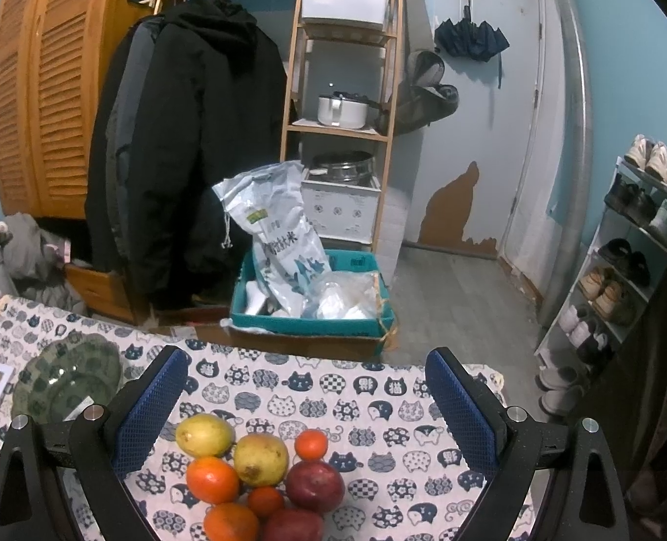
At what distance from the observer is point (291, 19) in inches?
31.29

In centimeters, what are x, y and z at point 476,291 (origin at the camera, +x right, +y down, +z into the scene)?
(75.3, 11.1, 145.5)

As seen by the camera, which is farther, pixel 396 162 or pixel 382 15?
pixel 396 162

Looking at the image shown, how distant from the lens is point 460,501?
0.294 m

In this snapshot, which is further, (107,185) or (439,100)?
(439,100)

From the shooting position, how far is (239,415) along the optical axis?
0.391 m

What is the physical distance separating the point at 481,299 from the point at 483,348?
368 millimetres

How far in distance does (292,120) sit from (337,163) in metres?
0.193

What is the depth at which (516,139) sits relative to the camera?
4.566ft

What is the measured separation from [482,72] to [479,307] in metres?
1.234

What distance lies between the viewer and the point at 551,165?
1.284m

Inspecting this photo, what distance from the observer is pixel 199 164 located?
24.36 inches

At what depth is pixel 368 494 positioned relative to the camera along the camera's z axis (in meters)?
0.315

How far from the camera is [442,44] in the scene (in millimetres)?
1116

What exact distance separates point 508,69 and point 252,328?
1771 millimetres

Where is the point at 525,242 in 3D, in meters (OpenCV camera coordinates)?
(1.164, -0.161, 1.551)

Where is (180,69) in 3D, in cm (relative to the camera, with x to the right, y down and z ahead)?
(-33.2, -45.5, 50.1)

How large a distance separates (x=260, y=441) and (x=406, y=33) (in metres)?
1.002

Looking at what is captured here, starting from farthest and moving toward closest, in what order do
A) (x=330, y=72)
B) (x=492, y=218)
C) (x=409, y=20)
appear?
1. (x=492, y=218)
2. (x=330, y=72)
3. (x=409, y=20)

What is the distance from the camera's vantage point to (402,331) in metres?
1.158

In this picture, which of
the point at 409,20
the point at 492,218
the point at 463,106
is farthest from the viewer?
the point at 492,218

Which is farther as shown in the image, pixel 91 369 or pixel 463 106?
pixel 463 106

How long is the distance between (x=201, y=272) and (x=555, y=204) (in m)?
1.723
